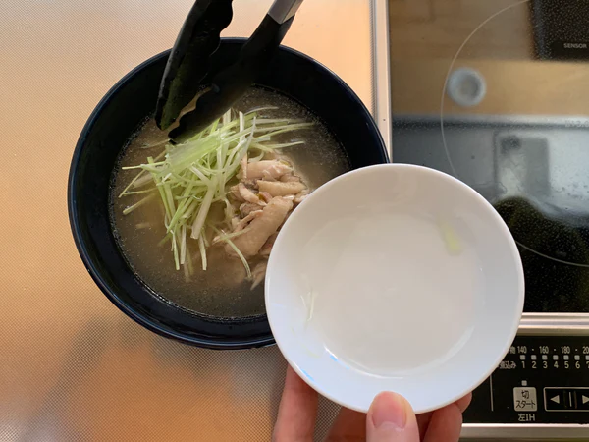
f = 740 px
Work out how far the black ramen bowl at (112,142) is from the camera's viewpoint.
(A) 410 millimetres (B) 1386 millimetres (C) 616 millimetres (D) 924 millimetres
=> (A)
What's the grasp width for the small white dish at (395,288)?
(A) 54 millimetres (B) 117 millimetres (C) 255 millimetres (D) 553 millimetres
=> (B)
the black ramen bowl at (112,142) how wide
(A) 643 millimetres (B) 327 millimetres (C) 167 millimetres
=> (C)
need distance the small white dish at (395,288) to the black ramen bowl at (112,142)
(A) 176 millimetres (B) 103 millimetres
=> (A)
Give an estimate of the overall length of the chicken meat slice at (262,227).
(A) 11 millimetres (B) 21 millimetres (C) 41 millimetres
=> (C)
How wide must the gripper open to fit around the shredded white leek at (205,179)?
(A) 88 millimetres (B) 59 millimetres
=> (A)
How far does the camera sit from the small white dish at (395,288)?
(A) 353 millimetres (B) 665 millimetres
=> (A)
